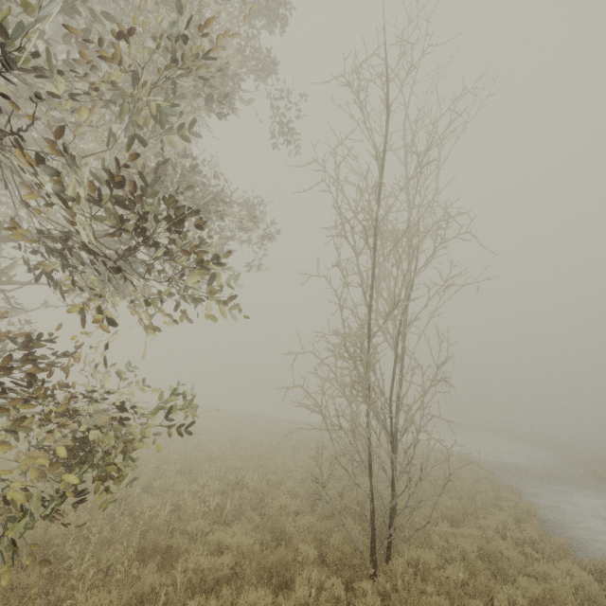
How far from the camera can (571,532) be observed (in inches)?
413

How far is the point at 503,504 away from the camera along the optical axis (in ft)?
37.3

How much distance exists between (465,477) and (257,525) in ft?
39.2

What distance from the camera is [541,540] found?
859 cm

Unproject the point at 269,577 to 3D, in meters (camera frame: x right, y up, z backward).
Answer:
(-0.63, -5.12, -5.66)

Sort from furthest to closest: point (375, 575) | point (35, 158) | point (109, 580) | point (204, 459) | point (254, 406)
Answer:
point (254, 406) > point (204, 459) > point (375, 575) > point (109, 580) > point (35, 158)

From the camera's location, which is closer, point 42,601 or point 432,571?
point 42,601

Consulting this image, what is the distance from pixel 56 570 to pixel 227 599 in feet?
10.0

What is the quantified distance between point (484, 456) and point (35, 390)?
3195 centimetres

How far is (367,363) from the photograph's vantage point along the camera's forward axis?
5895 mm

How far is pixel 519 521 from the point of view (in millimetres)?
10133

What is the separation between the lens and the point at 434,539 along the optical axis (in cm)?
747

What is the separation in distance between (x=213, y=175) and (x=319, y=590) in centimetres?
909

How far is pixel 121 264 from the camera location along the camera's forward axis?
25.1ft

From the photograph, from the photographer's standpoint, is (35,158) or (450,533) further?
(450,533)

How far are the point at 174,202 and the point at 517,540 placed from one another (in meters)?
12.1

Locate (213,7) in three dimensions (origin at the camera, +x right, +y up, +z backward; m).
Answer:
(-1.92, 6.35, -6.50)

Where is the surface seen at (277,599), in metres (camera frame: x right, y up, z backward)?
(-0.42, -5.02, -5.12)

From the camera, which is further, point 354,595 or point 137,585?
point 354,595

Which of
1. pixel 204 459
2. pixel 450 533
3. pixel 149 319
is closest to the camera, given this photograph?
pixel 149 319

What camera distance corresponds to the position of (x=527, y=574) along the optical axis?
6.88 meters

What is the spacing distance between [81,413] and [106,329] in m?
2.80
